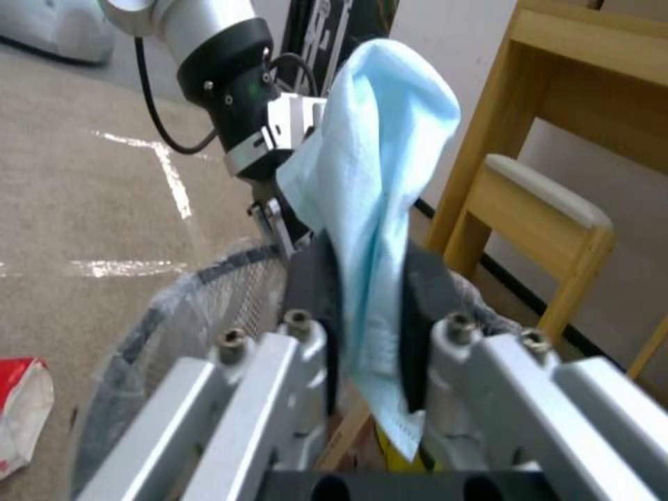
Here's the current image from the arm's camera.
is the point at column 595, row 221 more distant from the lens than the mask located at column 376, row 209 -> Yes.
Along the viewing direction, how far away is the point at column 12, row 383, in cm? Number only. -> 39.7
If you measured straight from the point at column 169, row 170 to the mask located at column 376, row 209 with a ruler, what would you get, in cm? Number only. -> 116.9
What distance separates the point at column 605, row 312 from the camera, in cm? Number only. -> 131.2
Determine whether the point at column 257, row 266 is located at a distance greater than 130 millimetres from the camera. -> Yes.
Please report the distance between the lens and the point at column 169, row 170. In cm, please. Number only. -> 111.2
